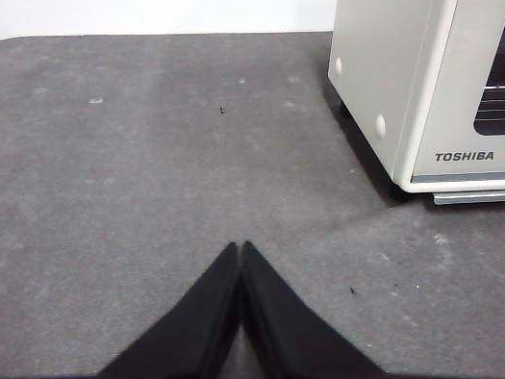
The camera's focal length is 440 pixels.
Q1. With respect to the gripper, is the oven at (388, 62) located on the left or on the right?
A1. Pretty sure it's right.

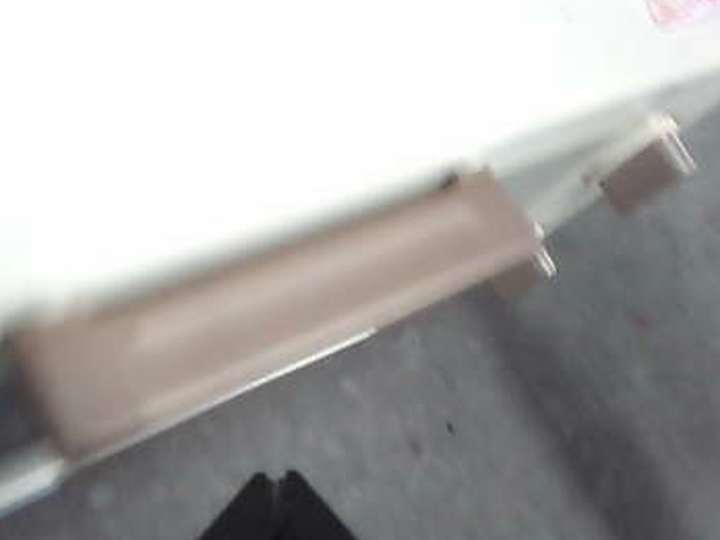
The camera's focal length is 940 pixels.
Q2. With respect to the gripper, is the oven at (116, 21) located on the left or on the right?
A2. Pretty sure it's left.

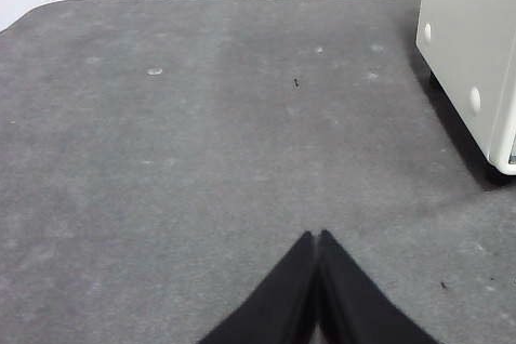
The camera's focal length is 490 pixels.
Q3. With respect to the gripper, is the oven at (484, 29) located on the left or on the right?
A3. Pretty sure it's right.

